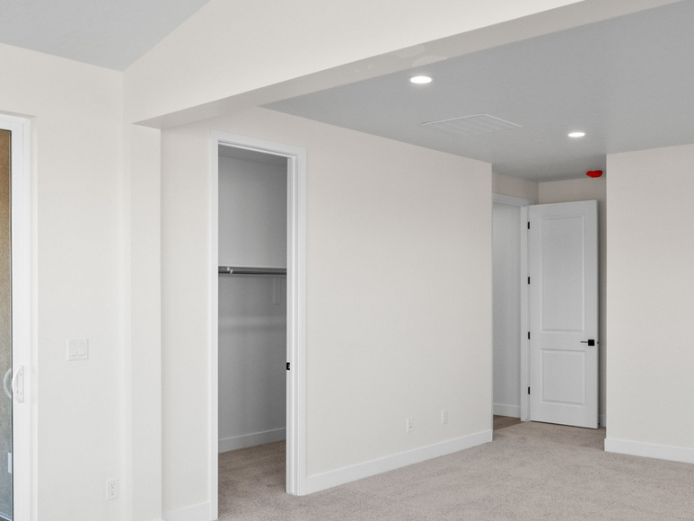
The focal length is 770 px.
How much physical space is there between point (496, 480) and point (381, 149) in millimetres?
2647

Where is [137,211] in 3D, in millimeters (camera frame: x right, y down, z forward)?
(-1130, -256, 4302)

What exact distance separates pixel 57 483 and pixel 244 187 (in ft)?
11.8

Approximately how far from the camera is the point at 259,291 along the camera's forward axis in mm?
7334

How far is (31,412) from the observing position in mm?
3953

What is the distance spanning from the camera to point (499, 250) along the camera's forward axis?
341 inches

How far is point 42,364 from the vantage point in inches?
157

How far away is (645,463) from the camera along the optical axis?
613 centimetres

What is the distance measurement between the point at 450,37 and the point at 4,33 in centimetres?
227

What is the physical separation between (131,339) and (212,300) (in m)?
0.67

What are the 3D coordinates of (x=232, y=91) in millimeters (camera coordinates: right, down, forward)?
(-513, -770, 3635)

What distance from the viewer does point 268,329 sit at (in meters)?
7.38

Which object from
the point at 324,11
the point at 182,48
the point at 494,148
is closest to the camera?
the point at 324,11

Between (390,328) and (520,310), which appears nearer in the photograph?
(390,328)

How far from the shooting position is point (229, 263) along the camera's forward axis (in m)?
6.87

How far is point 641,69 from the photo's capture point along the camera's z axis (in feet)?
13.8

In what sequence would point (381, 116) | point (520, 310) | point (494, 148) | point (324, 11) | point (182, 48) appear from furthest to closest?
point (520, 310)
point (494, 148)
point (381, 116)
point (182, 48)
point (324, 11)

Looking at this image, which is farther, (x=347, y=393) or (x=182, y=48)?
(x=347, y=393)

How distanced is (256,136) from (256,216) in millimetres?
2112

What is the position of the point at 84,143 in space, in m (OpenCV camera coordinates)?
(-1.37, -0.61, 4.18)

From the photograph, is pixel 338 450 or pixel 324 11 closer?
pixel 324 11

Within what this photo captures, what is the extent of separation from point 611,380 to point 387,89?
3520 mm

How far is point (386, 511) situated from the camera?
4.83 metres
